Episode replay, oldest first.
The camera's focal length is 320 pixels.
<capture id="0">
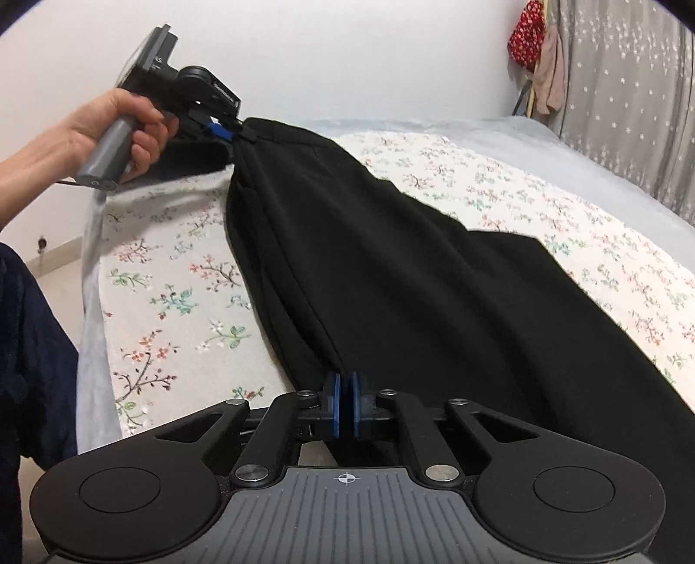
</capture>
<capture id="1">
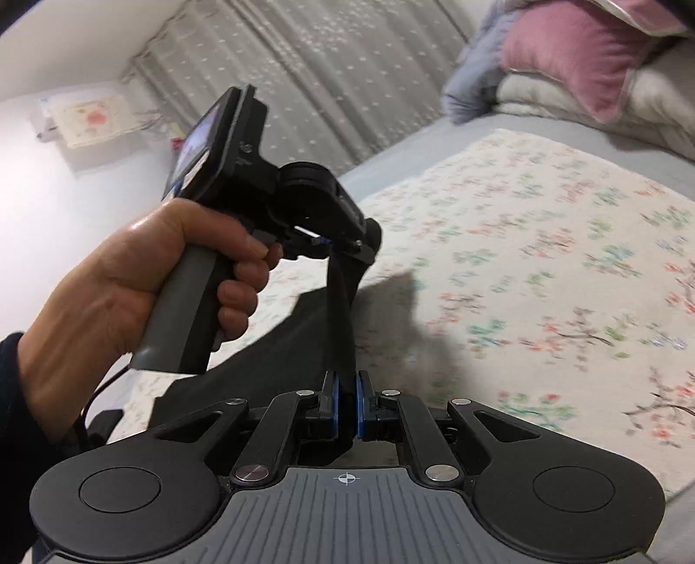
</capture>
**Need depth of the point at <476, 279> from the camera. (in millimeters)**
From where the picture was taken, the point at <476, 279> is about 269 mm away.

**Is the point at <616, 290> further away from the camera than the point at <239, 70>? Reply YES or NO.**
NO

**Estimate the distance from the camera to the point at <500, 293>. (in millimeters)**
From the lens, the point at <500, 293> is about 237 mm away.

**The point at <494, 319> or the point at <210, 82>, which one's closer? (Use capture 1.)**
Comparing how far the point at <210, 82> and the point at <494, 319> are from the camera, the nearer is the point at <494, 319>.

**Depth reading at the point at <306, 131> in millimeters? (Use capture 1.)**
Relative to the camera, the point at <306, 131> sits at a depth of 2086 mm.

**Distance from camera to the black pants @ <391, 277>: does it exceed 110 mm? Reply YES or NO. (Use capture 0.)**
YES

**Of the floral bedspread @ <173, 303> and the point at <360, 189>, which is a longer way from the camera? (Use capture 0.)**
Between the point at <360, 189> and the floral bedspread @ <173, 303>, the one that lies farther from the camera is the point at <360, 189>.

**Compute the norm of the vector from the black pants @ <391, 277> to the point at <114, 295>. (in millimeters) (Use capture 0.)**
The distance from the black pants @ <391, 277> to the point at <114, 295> is 207 mm.

